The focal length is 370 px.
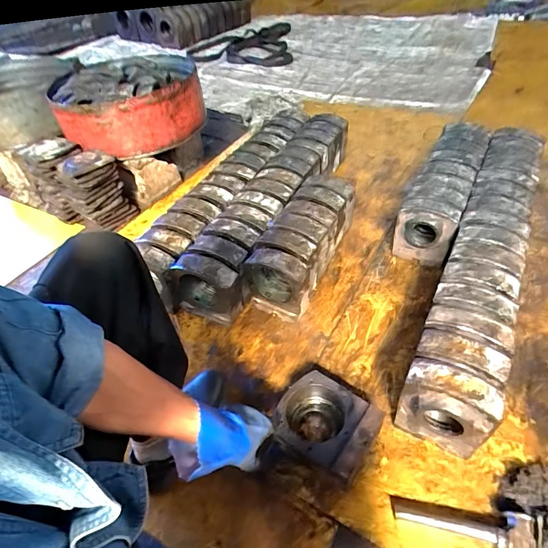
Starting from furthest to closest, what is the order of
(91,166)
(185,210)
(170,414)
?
1. (91,166)
2. (185,210)
3. (170,414)

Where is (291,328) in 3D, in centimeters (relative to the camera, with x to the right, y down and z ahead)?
(4.8, 14.9, 101.0)

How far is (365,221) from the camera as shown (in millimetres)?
1251

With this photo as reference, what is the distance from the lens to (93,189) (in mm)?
1232

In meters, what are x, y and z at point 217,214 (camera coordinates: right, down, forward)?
(-0.160, -0.168, 1.052)

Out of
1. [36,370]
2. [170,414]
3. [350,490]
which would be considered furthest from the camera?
[350,490]

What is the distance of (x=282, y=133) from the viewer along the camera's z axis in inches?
48.14

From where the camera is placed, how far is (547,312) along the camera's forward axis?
37.94 inches

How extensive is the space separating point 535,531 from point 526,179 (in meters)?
0.825

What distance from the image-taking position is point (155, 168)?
133.9 cm

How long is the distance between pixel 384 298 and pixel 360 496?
511 mm

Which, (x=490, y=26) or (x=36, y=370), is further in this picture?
(x=490, y=26)

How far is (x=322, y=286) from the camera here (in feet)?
3.616

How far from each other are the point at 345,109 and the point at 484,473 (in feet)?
4.352

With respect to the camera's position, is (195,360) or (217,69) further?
(217,69)

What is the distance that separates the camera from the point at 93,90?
127.0 centimetres

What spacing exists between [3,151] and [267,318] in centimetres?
126.0

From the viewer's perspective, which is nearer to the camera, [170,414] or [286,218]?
[170,414]

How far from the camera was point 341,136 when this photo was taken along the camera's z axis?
3.973 feet

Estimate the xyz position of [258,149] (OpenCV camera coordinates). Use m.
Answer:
(-0.051, -0.416, 1.238)

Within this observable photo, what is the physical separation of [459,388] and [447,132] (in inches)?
32.91

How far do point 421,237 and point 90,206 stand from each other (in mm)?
1079

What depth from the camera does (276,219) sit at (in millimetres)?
1020
